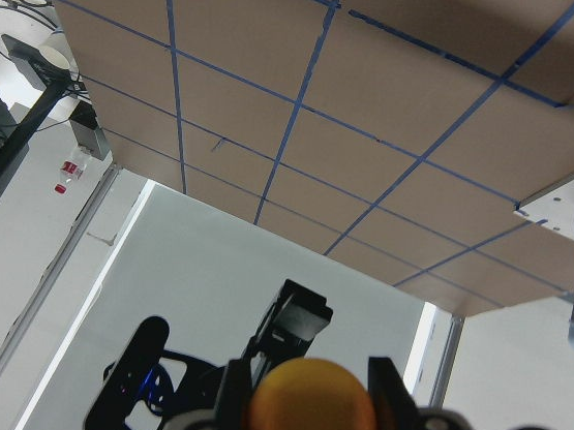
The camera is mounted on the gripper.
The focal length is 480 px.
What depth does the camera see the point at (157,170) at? 140.2cm
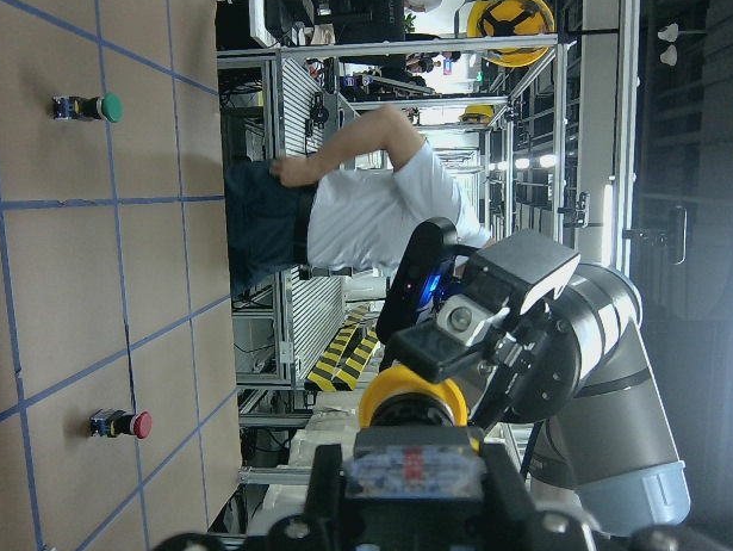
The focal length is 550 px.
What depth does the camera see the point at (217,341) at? 127.7cm
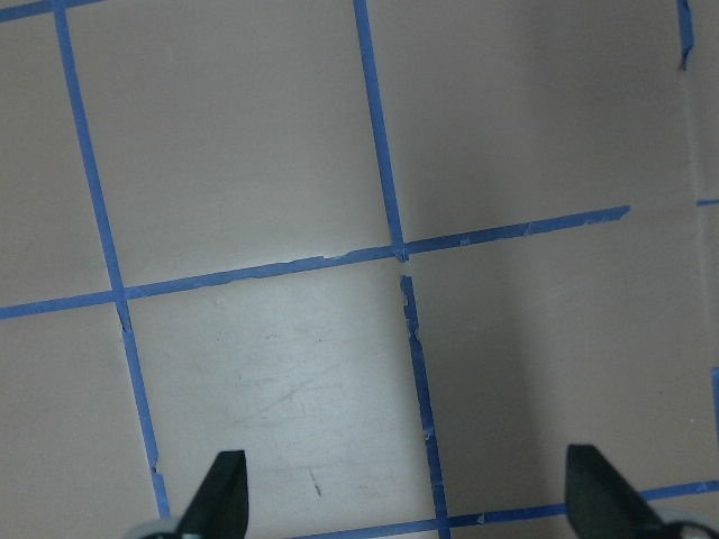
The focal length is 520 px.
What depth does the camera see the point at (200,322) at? 44.2cm
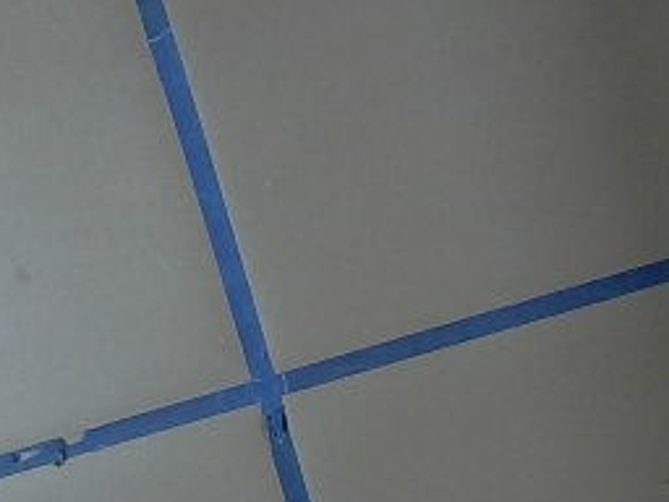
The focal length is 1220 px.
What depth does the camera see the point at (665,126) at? 50.8cm
